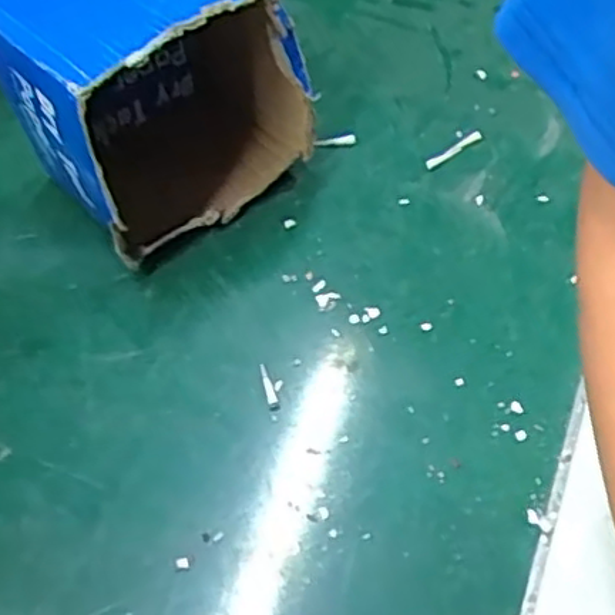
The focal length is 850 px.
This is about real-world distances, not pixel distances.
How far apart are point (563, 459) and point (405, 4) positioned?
0.365 meters

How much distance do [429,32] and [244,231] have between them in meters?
0.217

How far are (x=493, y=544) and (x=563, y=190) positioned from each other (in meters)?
0.234

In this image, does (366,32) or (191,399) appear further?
(366,32)

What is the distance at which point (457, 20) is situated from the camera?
24.26 inches

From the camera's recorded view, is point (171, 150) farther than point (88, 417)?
Yes

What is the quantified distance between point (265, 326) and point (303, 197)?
0.308 ft

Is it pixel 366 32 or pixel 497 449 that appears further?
pixel 366 32

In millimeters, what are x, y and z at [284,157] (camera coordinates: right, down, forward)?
(-15, -95, 540)

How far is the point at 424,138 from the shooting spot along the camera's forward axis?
0.557 m

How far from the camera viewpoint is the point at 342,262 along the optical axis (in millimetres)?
504

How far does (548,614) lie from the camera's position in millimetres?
378

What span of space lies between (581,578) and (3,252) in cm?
37.5

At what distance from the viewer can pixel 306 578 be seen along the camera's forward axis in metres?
0.406

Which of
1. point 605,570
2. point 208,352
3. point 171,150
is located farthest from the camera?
point 171,150

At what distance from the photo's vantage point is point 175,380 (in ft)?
1.549

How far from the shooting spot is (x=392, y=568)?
15.94 inches

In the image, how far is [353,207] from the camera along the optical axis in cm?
53.1

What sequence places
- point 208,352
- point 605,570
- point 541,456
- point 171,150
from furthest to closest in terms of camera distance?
point 171,150, point 208,352, point 541,456, point 605,570

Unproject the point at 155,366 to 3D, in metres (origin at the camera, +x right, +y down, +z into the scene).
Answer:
(-0.083, 0.033, 0.476)

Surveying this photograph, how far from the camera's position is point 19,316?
50.0cm

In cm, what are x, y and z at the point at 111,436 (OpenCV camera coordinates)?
(-10.3, 6.8, 45.6)

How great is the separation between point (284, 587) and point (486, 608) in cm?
9.5
